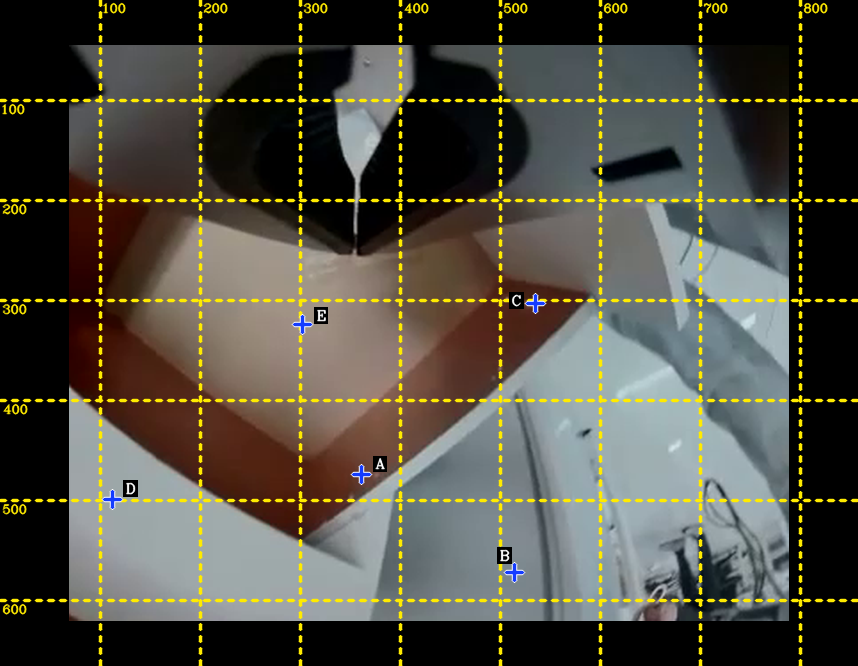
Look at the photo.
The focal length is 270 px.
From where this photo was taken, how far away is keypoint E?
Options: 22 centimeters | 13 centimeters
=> 22 centimeters
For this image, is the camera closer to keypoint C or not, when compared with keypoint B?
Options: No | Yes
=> Yes
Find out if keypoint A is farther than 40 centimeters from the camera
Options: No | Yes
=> No
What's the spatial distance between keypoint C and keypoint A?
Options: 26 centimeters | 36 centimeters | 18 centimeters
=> 18 centimeters
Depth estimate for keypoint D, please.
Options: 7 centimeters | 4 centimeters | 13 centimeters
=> 4 centimeters
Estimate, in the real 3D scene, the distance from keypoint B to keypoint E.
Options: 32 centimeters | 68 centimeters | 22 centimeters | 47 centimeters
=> 47 centimeters
